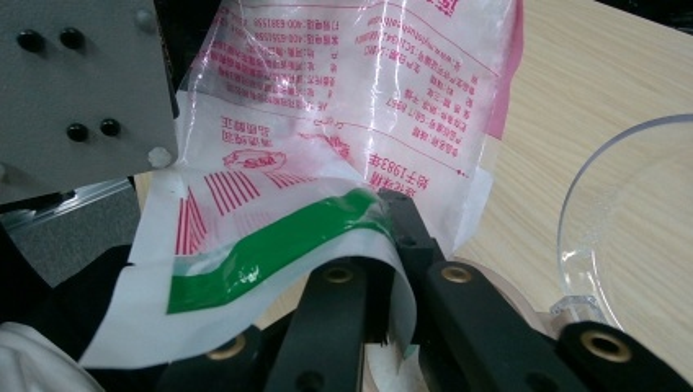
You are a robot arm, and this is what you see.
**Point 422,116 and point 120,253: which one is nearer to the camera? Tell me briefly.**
Point 422,116 is closer to the camera.

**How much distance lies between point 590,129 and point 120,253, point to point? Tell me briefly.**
Straight line: 50cm.

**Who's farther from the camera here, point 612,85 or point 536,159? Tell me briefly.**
That would be point 612,85.

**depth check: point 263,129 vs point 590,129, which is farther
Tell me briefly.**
Point 590,129 is more distant.

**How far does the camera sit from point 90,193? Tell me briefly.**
Looks like 125cm.

